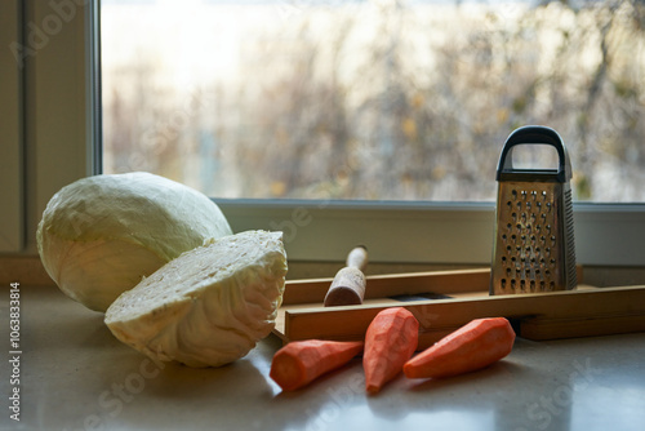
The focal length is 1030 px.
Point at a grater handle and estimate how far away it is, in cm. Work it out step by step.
Position in the image: (532, 140)
Opposite edges: (502, 149), (568, 154)
Apparent span = √((568 - 502)² + (154 - 149)²) = 66 px
Physical span ≈ 8.5 cm
Distance from the camera = focal length · physical span / apparent span = 1030 · 8.5 / 66 = 132.7 cm
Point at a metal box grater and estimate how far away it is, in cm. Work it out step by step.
Position in the image: (533, 221)
Opposite edges: (532, 292), (535, 127)
Apparent span = √((535 - 532)² + (292 - 127)²) = 165 px
Physical span ≈ 21.1 cm
Distance from the camera = focal length · physical span / apparent span = 1030 · 21.1 / 165 = 131.7 cm
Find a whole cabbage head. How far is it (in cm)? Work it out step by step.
Position in the image: (121, 231)
Opposite edges: (41, 257), (214, 203)
Apparent span = √((214 - 41)² + (257 - 203)²) = 181 px
Physical span ≈ 22.3 cm
Distance from the camera = focal length · physical span / apparent span = 1030 · 22.3 / 181 = 126.9 cm
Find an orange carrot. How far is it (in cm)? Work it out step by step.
Position in the image: (465, 350)
Opposite edges: (405, 373), (512, 330)
Apparent span = √((512 - 405)² + (373 - 330)²) = 115 px
Physical span ≈ 12.5 cm
Distance from the camera = focal length · physical span / apparent span = 1030 · 12.5 / 115 = 112.0 cm
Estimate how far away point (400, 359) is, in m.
1.117
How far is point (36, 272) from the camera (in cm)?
157.7
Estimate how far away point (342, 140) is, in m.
1.577
